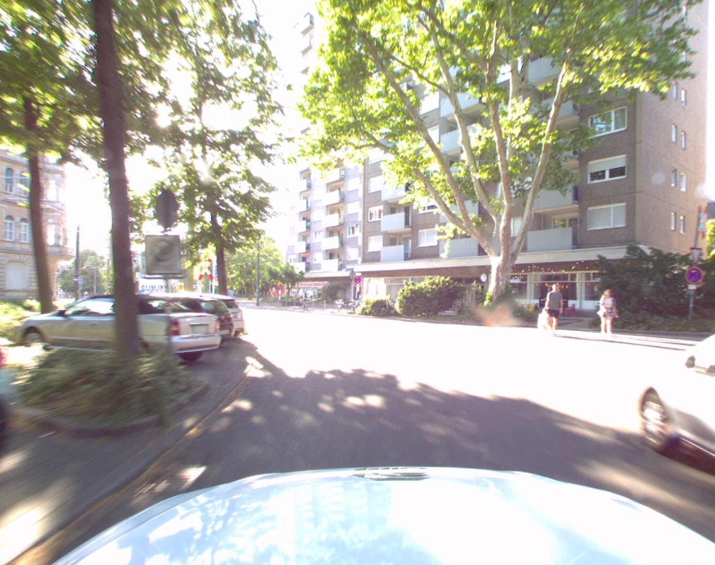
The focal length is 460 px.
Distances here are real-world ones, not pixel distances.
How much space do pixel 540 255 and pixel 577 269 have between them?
2367 millimetres

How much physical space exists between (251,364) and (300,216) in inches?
2207

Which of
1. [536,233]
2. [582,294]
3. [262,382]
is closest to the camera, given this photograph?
[262,382]

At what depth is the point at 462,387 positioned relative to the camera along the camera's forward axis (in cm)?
745

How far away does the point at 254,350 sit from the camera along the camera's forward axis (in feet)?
41.3

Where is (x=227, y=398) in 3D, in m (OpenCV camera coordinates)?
(-1.94, 1.71, 6.97)

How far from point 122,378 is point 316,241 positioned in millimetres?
56253

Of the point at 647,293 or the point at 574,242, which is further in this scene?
the point at 574,242

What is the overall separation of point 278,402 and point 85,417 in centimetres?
243

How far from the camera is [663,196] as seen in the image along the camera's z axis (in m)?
26.6

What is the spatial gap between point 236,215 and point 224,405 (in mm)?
10742

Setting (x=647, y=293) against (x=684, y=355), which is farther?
(x=647, y=293)

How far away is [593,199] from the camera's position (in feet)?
88.5

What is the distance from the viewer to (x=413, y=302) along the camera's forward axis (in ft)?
90.5

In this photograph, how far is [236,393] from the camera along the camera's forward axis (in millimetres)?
7082

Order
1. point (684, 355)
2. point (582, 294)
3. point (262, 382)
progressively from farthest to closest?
point (582, 294) > point (262, 382) > point (684, 355)

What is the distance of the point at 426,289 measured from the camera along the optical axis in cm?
2694

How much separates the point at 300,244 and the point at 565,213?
39560 millimetres

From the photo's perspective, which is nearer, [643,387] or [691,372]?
[691,372]

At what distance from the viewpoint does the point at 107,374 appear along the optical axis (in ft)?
19.3

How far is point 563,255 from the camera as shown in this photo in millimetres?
26497

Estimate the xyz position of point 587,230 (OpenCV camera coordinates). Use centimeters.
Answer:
(1399, -309, 2717)

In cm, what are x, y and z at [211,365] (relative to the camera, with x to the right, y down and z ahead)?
(-299, 171, 966)
